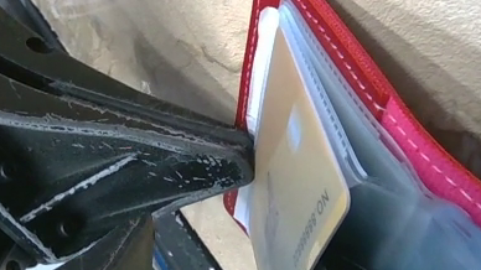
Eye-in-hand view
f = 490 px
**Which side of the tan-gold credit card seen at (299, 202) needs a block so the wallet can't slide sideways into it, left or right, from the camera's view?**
Right.

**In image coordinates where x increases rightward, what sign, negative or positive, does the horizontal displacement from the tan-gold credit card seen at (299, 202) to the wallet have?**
Positive.

